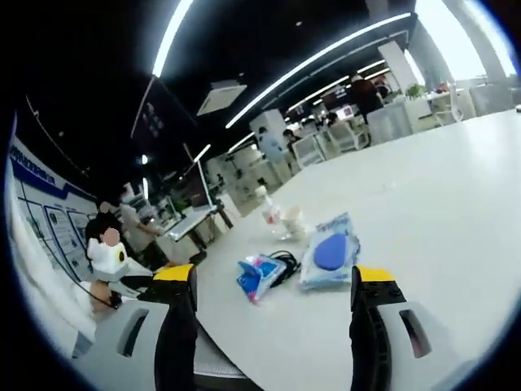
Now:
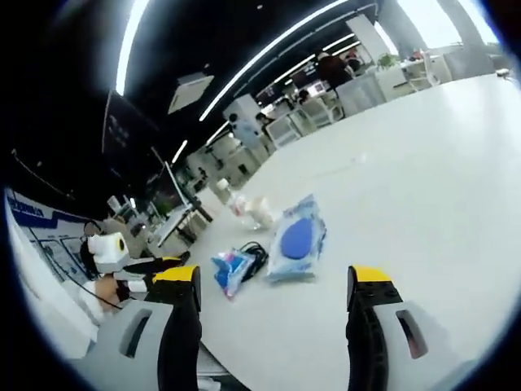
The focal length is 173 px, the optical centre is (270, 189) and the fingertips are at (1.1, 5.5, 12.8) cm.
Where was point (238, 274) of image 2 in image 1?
[268, 279]
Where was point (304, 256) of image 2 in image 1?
[338, 268]
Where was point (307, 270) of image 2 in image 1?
[345, 279]
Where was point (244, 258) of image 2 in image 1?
[276, 265]
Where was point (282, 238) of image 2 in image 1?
[316, 249]
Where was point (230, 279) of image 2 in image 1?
[260, 284]
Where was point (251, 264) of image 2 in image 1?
[283, 271]
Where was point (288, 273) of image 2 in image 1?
[325, 281]
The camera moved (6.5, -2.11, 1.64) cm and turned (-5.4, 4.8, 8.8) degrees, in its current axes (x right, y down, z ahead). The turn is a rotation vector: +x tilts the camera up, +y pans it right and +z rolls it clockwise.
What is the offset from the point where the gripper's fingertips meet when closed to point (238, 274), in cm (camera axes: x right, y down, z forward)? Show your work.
Match in image 1: (268, 279)
Lens distortion: too large to triangulate
Depth by eye ≈ 32.7 cm
Right of the camera ≈ -6.9 cm
Down from the camera ≈ 18.0 cm
From the fingertips = (right, down, depth) - fingertips = (-6.9, 18.0, 32.7) - (1.1, 5.5, 12.8) = (-8.0, 12.5, 19.9) cm
Between the fingers? no
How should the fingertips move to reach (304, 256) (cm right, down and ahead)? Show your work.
Match in image 1: (338, 268)
Lens distortion: too large to triangulate
Depth by eye ≈ 30.2 cm
Right of the camera ≈ 6.4 cm
Down from the camera ≈ 12.5 cm
From the fingertips = (right, down, depth) - fingertips = (6.4, 12.5, 30.2) - (1.1, 5.5, 12.8) = (5.3, 7.0, 17.4) cm
Between the fingers? no
